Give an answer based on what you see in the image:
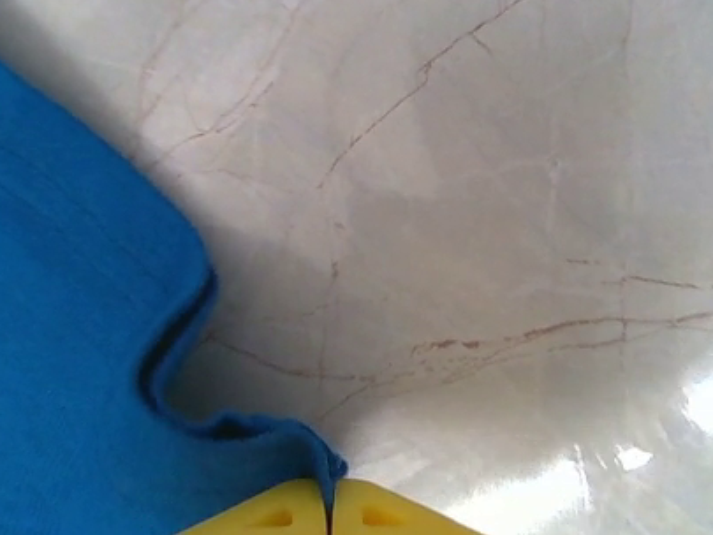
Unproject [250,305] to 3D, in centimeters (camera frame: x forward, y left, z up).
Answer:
(10.7, 1.7, -0.6)

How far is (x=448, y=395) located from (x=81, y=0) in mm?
80

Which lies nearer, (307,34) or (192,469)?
(307,34)

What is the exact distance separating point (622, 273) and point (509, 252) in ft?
0.049

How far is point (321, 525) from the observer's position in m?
0.077

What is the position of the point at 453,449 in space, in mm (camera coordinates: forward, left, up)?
(107, -15, -28)

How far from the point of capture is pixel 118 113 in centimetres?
10.2

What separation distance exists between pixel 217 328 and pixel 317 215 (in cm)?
2.5

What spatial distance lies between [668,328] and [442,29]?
0.164 ft

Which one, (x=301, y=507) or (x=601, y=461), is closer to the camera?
(x=301, y=507)

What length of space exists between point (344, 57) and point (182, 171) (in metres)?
0.030

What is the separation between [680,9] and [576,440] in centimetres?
5.9

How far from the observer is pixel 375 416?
0.108 m

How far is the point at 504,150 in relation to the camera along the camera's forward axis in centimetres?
9.3

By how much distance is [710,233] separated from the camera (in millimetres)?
91

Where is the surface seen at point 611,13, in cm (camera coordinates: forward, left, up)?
(8.6, -3.1, 3.1)

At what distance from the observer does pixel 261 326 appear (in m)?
0.108

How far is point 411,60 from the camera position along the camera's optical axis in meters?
0.092

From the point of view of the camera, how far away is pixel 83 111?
0.103 meters

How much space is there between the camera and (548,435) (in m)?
0.103
